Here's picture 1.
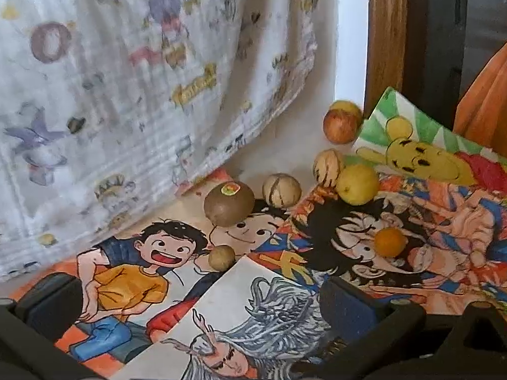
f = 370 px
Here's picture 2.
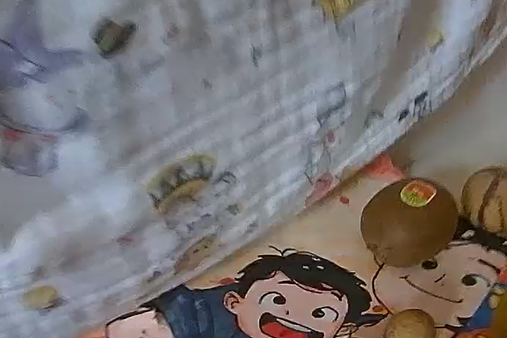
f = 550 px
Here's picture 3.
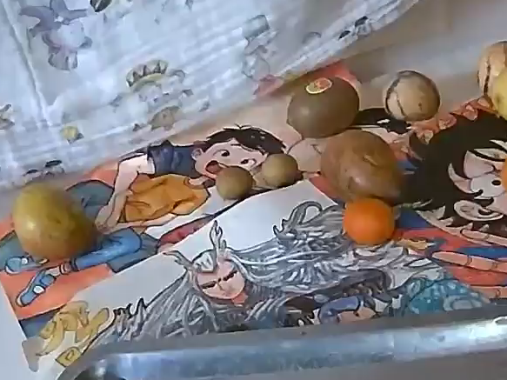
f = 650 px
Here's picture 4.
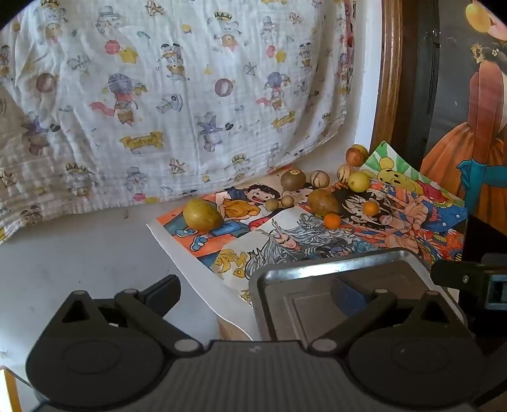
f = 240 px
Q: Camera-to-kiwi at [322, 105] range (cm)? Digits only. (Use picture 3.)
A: 54.7
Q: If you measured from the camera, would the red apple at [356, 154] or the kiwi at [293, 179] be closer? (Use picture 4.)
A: kiwi
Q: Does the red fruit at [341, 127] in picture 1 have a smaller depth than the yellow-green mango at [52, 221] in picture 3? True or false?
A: False
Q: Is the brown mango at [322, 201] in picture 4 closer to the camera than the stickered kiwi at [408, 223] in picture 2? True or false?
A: False
